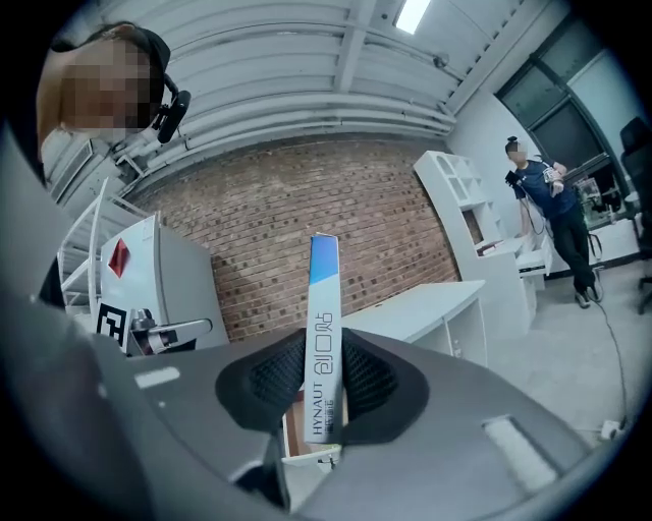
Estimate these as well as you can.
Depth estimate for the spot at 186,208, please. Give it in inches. The depth is 42.9 inches.
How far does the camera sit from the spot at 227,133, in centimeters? Around 104.2 centimeters.
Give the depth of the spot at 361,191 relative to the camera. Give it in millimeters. Somewhere near 1359 millimeters.
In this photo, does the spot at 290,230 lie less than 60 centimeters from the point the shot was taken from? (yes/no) No.
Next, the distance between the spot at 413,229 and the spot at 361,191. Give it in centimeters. ~61.5 centimeters
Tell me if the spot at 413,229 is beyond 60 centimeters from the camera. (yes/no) Yes.
